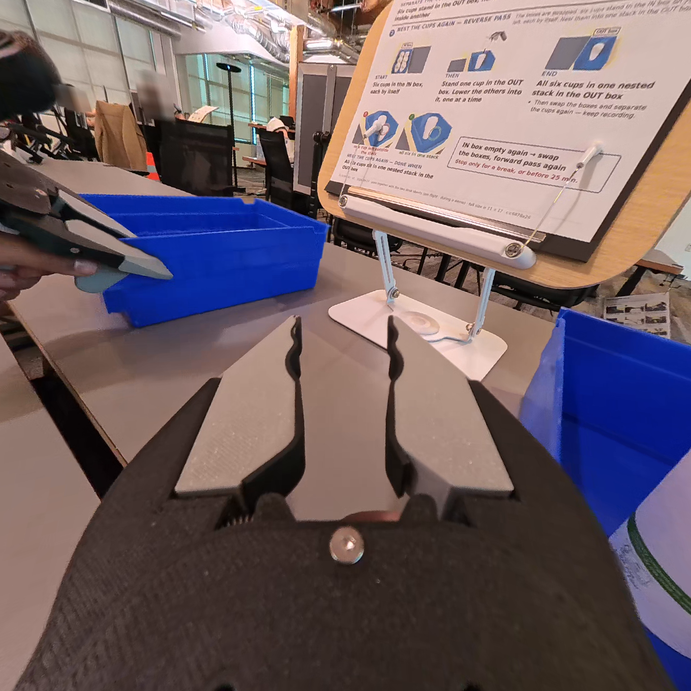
> i need the depth for pixel (208, 364)
About 30 cm
> i need the depth for pixel (595, 4)
About 22 cm
> i need the depth for the instruction sheet at pixel (523, 112)
About 25 cm
> i need the depth for the grey table at pixel (168, 358)
About 29 cm
> i need the depth for pixel (656, 469)
About 26 cm
> i need the depth for pixel (239, 323)
About 37 cm
> Give me the difference in range between pixel (453, 355) and pixel (159, 382), the first being farther.
About 10 cm
> Find the depth of pixel (33, 356).
About 28 cm
